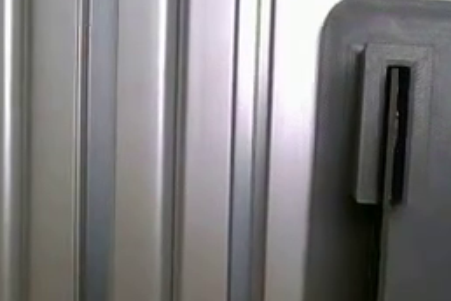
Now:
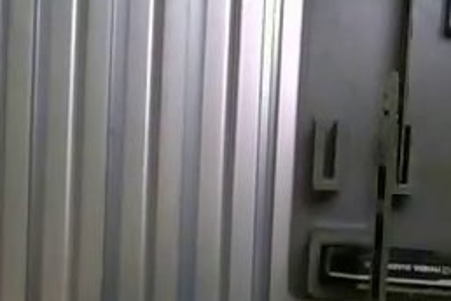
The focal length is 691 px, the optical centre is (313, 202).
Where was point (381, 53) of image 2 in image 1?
out of view
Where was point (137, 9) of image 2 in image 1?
out of view
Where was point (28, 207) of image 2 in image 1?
out of view
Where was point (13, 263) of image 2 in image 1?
out of view
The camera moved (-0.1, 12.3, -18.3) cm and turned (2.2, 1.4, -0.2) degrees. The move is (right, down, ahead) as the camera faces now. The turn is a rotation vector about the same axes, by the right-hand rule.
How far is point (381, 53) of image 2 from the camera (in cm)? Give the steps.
In image 1: out of view, so can't triangulate
Depth by eye ≈ 35.8 cm
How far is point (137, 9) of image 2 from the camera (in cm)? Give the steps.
In image 1: out of view, so can't triangulate
Depth by eye ≈ 35.6 cm
